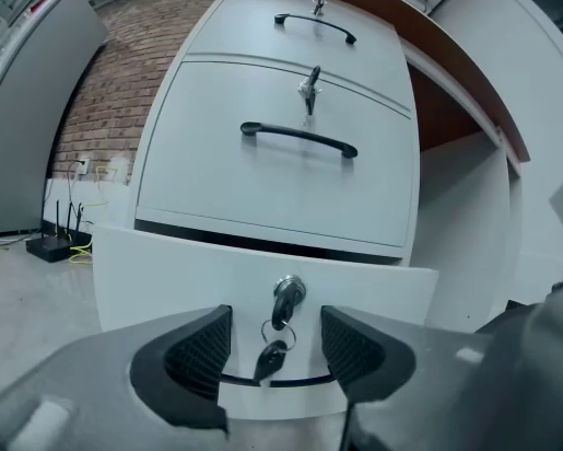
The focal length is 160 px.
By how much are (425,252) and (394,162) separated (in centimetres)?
65.4

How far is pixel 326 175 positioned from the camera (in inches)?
6.13

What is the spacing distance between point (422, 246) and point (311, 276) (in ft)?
2.527

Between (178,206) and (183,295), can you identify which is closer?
(183,295)

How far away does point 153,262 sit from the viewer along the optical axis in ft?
0.282

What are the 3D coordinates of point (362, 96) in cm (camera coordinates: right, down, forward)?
(9.7, -15.4, 15.7)

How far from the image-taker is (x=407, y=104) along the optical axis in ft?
0.546

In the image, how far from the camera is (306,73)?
146mm

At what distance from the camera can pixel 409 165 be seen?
17.0 centimetres

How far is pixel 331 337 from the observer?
0.278 ft

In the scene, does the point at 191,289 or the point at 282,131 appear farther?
the point at 282,131

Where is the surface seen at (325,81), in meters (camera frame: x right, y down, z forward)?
(0.051, -0.166, 0.151)

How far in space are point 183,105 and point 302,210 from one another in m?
0.163

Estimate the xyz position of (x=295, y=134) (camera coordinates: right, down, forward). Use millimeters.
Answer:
(13, -80, 133)

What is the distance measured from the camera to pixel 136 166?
128mm

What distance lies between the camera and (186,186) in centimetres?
13.8

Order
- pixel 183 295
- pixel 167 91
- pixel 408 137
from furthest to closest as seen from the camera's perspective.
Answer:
pixel 408 137 > pixel 167 91 > pixel 183 295

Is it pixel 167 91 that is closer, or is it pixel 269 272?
pixel 269 272

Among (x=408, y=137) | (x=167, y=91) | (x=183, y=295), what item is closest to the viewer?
(x=183, y=295)

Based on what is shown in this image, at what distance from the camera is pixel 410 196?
172 mm

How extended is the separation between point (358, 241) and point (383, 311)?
7.5 centimetres

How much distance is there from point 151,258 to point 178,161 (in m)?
0.097

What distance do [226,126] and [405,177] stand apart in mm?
208
